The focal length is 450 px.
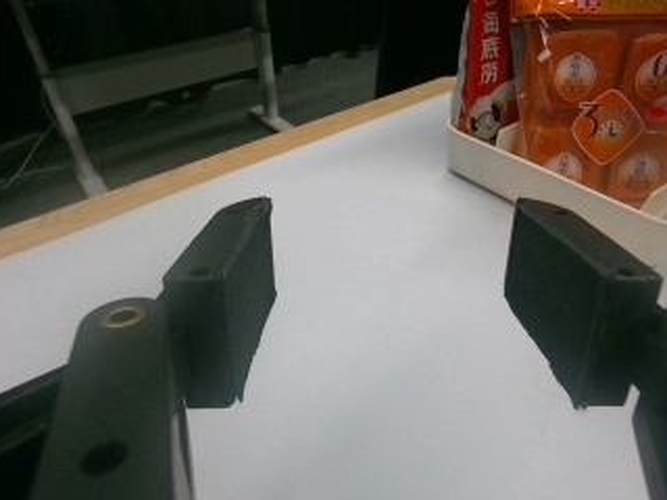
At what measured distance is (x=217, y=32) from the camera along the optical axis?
6.898 feet

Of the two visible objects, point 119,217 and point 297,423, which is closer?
point 297,423

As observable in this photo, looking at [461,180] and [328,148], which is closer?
[461,180]

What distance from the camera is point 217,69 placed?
1.784 metres

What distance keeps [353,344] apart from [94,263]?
0.705 ft

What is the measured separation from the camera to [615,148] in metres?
0.367

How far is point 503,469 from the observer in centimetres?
23.2

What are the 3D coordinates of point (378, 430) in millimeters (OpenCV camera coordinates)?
(25, 101, 251)

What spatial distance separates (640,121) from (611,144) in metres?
0.028

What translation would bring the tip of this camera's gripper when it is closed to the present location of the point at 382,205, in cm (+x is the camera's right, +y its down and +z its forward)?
(3.3, -3.7, 30.8)

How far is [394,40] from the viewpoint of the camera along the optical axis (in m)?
1.469

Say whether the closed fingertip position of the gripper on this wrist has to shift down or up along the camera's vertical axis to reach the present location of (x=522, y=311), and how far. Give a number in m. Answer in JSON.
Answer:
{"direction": "down", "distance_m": 0.019}

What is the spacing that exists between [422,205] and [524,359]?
177 mm

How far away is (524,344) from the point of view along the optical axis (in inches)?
11.51

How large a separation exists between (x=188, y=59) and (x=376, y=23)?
4.469ft

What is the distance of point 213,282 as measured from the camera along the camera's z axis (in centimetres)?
7.5

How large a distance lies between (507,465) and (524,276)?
0.179 meters

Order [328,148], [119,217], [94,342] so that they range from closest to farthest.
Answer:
[94,342], [119,217], [328,148]

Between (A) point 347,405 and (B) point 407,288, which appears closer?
(A) point 347,405

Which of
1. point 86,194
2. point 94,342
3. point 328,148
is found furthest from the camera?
point 86,194

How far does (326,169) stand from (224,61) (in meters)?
1.525

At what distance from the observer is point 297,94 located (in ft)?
7.367

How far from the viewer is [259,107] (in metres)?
2.065

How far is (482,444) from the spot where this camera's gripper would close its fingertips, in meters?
0.189

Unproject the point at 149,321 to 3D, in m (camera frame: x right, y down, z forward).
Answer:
(-0.029, 0.011, 0.074)

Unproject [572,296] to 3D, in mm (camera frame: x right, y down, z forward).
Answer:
(45, 9, 82)

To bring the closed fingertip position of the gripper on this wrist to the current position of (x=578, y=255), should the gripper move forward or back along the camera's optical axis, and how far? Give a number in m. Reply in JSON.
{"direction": "back", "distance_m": 0.027}
